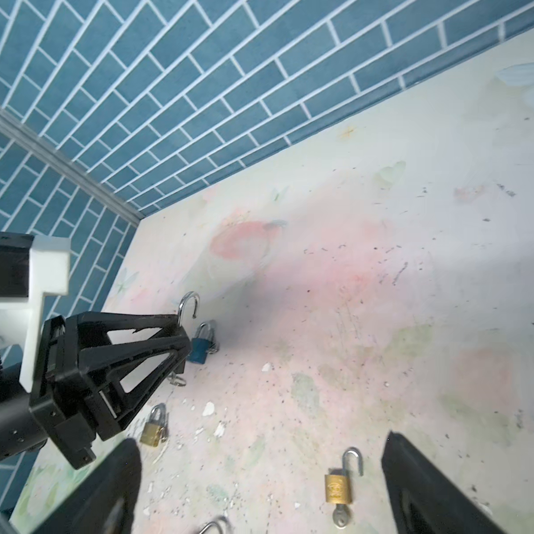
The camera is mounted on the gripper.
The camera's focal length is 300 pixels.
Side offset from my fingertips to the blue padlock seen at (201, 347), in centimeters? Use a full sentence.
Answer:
The left/right gap between the gripper fingers and the blue padlock seen at (201, 347) measures 7.9 centimeters to the left.
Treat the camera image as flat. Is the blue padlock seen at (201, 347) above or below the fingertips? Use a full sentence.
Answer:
In the camera image, the blue padlock seen at (201, 347) is above the fingertips.
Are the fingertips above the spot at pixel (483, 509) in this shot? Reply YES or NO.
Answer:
YES.
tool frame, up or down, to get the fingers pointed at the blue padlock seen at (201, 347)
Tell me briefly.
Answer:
Shift down.
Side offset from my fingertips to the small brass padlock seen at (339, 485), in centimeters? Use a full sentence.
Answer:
The left/right gap between the gripper fingers and the small brass padlock seen at (339, 485) measures 7.3 centimeters to the right.
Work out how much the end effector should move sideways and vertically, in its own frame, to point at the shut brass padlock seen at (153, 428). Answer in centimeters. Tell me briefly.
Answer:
Shift 14.9 centimeters to the left and 29.4 centimeters down.
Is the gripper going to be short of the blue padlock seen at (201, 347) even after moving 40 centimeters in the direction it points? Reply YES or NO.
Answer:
NO.
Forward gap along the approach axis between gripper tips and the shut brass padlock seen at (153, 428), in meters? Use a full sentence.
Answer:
Projected onto the approach axis, the distance from the fingertips to the shut brass padlock seen at (153, 428) comes to 0.243 meters.
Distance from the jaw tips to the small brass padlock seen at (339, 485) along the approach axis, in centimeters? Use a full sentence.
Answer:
The fingertips would draw level with the small brass padlock seen at (339, 485) after a forward move of 9.7 centimeters.
